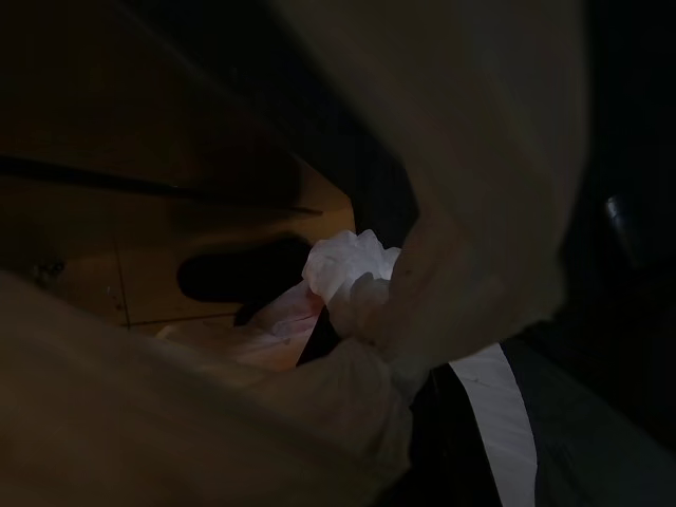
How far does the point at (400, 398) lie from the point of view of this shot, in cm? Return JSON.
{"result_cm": 6.8}
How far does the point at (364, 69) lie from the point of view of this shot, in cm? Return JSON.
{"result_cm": 14.3}
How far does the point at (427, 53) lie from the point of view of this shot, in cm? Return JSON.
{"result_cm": 13.8}
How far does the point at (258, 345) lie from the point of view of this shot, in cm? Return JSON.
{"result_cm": 11.3}
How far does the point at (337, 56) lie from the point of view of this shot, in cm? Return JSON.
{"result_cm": 14.3}
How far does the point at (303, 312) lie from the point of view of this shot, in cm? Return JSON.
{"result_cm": 12.5}
